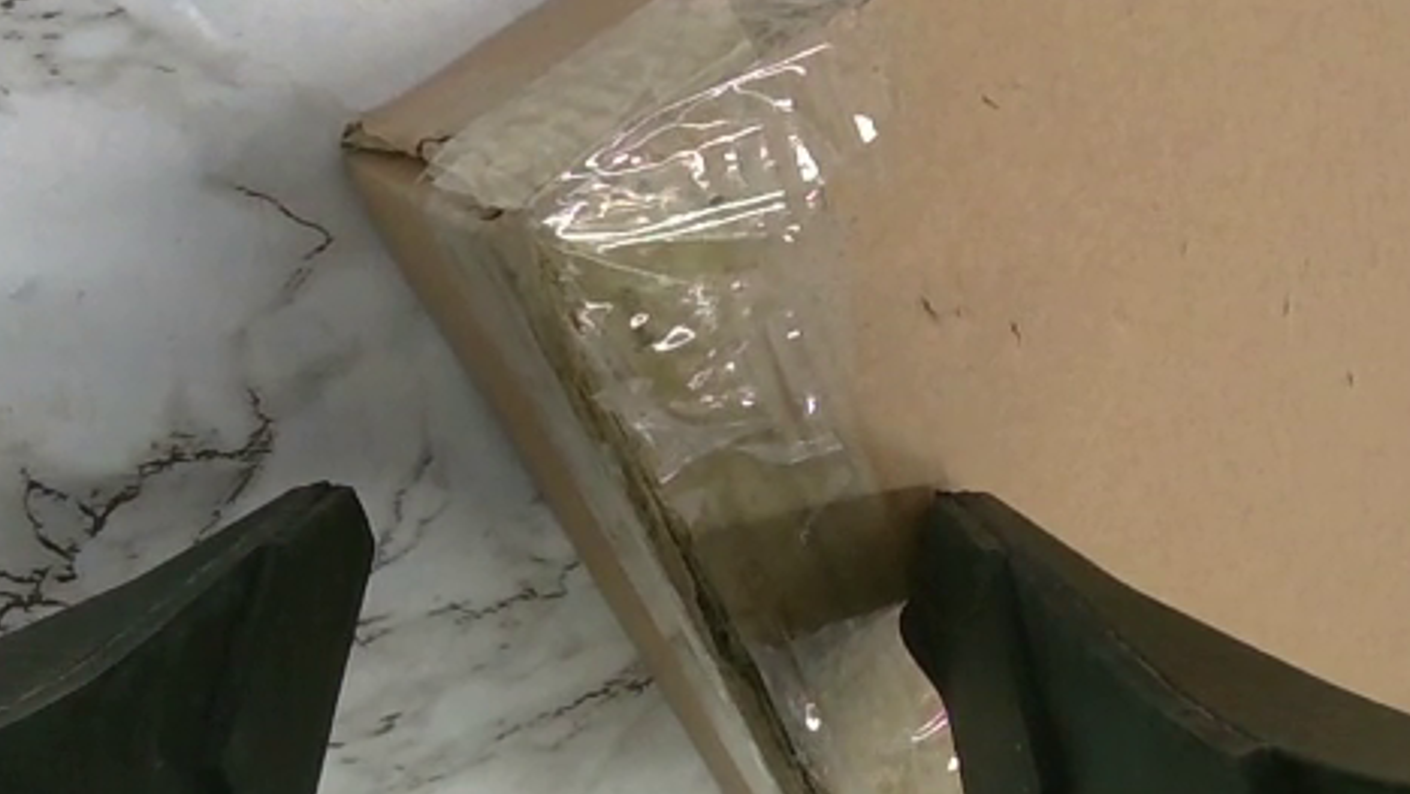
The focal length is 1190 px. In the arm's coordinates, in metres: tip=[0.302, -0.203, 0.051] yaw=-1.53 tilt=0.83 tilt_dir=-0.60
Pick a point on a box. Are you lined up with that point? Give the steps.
Box: pixel (1076, 149)
Spot straight below the gripper: (638, 517)
Gap right in the image ≈ 0.048 m
Gap up in the image ≈ 0.045 m
Image right, in the arm's axes = (cos(yaw), sin(yaw)) = (cos(-1.53), sin(-1.53)) = (0.041, -0.999)
Image up, in the arm's axes = (-sin(yaw), cos(yaw)) = (0.999, 0.041)
Move = gap right × image right + gap up × image up = 0.048 × (0.041, -0.999) + 0.045 × (0.999, 0.041) = (0.047, -0.046) m
New position = tip + move = (0.302, -0.203) + (0.047, -0.046) = (0.349, -0.249) m
Distance to move = √(0.047² + (-0.046)²) = 0.066 m
Lined up (within 0.02 m)? 0.066 ≥ 0.02, so no
